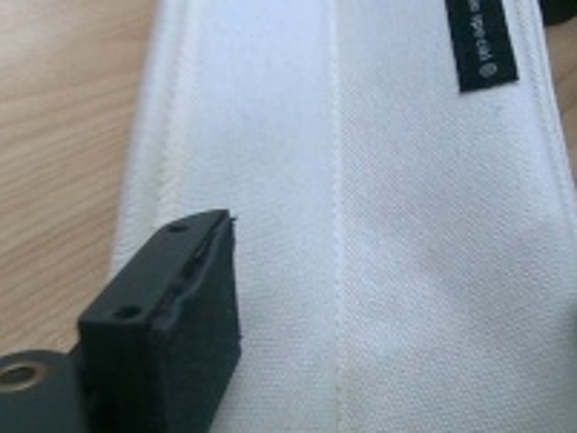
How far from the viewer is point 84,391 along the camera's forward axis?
0.074 metres

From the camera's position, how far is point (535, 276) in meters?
0.114

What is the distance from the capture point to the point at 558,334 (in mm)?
105

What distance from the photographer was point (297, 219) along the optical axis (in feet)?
0.480

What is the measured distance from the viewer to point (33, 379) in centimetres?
7.4

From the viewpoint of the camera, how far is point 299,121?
0.553 ft

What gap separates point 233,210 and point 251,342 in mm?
42

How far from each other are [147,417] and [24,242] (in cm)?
10.6

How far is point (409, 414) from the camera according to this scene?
0.106m

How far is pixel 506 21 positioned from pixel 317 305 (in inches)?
3.54

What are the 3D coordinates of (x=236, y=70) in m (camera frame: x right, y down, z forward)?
(-0.014, -0.041, 0.184)

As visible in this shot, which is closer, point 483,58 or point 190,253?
point 190,253

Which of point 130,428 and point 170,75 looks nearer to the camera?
point 130,428

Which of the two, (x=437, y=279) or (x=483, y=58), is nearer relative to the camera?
(x=437, y=279)

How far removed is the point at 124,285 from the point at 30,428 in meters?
0.023

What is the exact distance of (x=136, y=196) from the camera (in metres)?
0.168

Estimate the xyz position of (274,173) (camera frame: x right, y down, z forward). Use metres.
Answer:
(-0.003, -0.011, 0.160)

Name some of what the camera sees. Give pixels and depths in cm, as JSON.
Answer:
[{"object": "small black label", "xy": [480, 24], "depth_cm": 16.0}]
